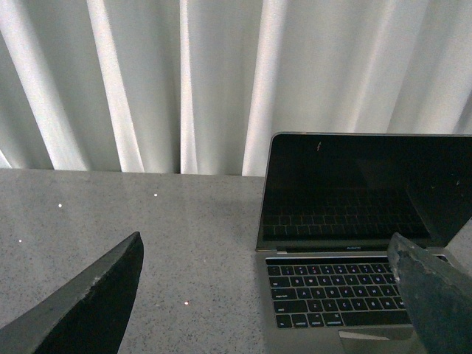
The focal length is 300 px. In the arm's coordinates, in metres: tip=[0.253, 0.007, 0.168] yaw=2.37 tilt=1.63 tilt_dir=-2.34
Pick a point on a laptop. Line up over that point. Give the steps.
Laptop: pixel (323, 217)
Going straight down, the gripper lands: below the picture
Offset right in the picture ≈ 0.113 m
Offset up in the picture ≈ 0.247 m
Picture right, in the arm's axes = (cos(yaw), sin(yaw)) = (cos(2.37), sin(2.37)) = (-0.717, 0.697)
Picture up, in the arm's axes = (-sin(yaw), cos(yaw)) = (-0.697, -0.717)
Move = offset right * picture right + offset up * picture up = 0.113 * (-0.717, 0.697) + 0.247 * (-0.697, -0.717) = (-0.253, -0.098) m
Target = tip + move = (0.253, 0.007) + (-0.253, -0.098) = (0.000, -0.091) m
Length of the move = sqrt((-0.253)^2 + (-0.098)^2) = 0.271 m
Lined up before the move (within 0.02 m)? 0.271 >= 0.02, so no
